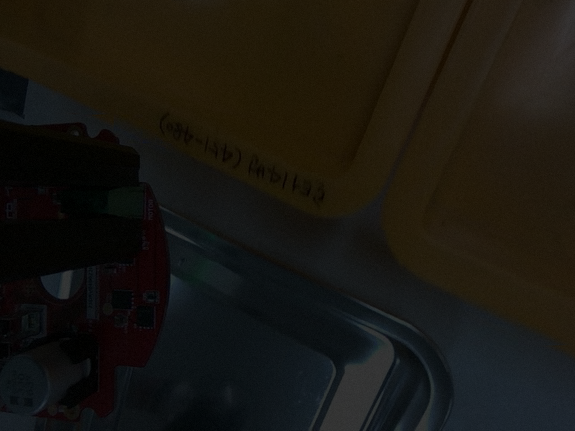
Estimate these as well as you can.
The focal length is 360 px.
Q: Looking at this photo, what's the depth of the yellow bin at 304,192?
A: Around 14.5 centimeters.
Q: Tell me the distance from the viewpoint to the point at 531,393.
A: Maybe 18.8 centimeters.
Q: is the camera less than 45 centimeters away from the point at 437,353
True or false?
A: True
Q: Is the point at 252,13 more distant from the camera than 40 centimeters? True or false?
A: False
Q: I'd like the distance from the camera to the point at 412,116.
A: It's about 12.7 centimeters away.
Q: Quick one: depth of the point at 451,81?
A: Roughly 12.1 centimeters from the viewpoint.
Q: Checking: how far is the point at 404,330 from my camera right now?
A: 20.6 centimeters from the camera.
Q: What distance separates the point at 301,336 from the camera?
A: I'd estimate 23.0 centimeters.
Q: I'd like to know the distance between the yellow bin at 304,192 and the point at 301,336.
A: Roughly 12.2 centimeters in a straight line.
